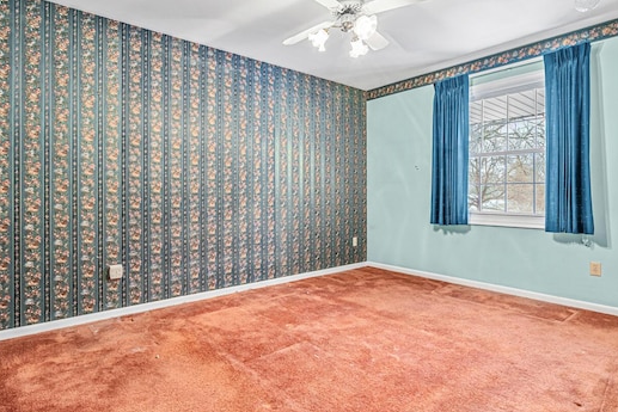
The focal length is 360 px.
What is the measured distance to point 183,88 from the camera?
3253mm

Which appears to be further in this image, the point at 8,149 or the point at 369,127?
the point at 369,127

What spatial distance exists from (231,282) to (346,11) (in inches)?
104

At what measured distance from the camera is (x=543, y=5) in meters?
2.75

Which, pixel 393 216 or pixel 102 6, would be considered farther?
pixel 393 216

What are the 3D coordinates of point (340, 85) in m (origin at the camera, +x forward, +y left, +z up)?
(4.69, -0.40, 1.57)

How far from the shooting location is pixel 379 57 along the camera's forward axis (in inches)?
148

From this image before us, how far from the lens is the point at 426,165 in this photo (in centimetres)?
443

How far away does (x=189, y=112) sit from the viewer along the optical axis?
10.8 ft

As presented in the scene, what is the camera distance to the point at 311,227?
14.5ft

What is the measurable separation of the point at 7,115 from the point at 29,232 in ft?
2.74

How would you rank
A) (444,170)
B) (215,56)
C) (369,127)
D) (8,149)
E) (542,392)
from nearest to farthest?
(542,392)
(8,149)
(215,56)
(444,170)
(369,127)

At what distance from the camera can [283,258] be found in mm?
4146

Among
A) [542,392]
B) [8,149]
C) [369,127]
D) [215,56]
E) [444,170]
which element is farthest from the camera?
[369,127]

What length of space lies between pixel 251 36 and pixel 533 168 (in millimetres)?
2987

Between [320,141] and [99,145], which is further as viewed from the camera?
[320,141]

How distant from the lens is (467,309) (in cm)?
324

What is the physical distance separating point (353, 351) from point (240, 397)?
815 millimetres

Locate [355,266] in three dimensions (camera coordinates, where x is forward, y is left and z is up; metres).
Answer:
(4.92, -0.61, -0.80)

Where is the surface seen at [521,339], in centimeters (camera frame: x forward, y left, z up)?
(260, -143, -90)

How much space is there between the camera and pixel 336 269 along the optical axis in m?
4.70

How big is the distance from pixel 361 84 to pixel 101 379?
4171 mm

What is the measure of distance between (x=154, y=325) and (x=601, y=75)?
413 centimetres
